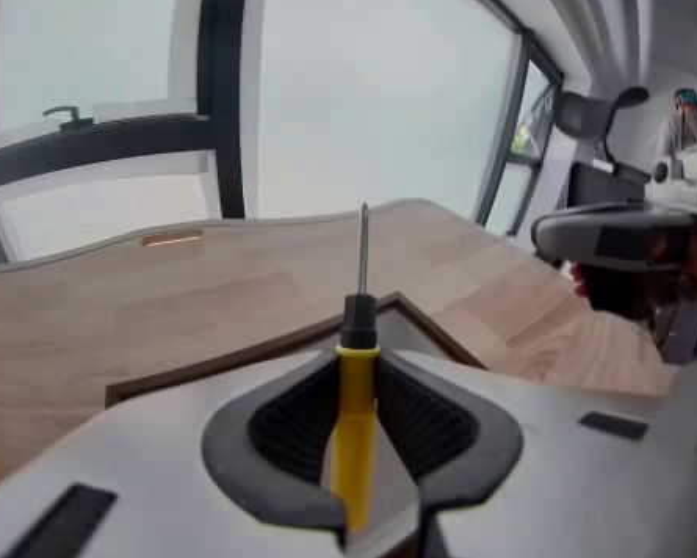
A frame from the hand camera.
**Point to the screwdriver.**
(353, 383)

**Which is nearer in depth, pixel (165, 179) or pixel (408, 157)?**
That's pixel (165, 179).

